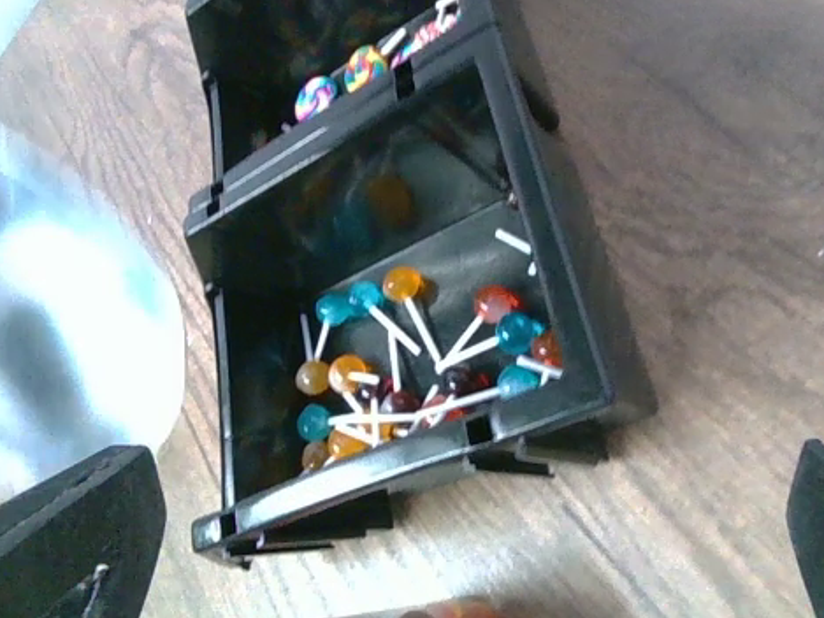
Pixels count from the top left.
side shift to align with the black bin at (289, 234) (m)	left by 0.07
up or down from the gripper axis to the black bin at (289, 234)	down
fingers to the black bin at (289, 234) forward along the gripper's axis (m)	0.17
